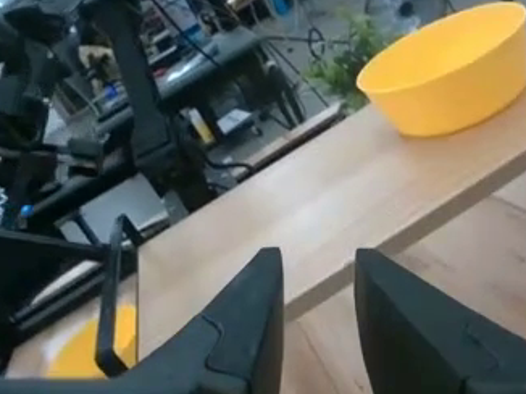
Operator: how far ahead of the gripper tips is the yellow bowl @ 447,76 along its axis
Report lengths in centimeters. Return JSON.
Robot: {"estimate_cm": 22.4}
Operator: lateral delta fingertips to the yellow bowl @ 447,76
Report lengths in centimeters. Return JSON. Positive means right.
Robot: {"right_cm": 9.8}
